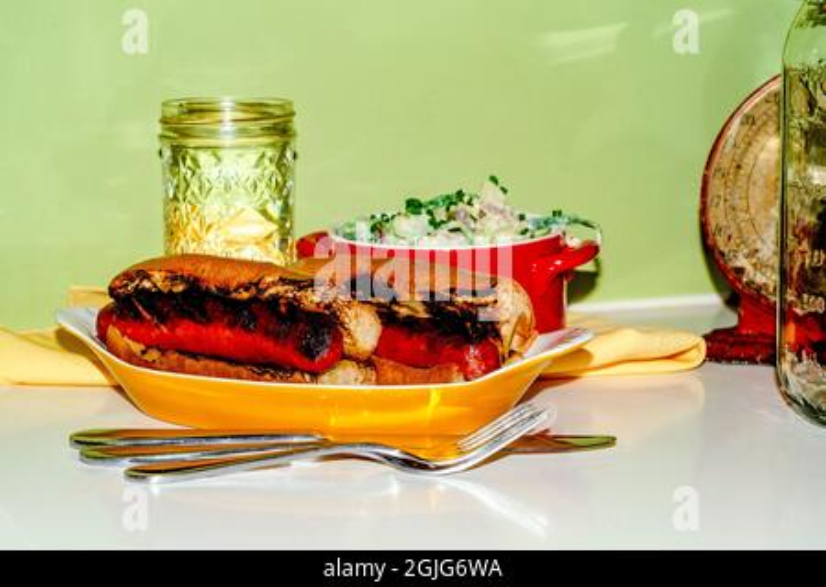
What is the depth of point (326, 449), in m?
0.869
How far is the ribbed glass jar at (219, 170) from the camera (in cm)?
106.3
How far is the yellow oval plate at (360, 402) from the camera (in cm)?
90.1
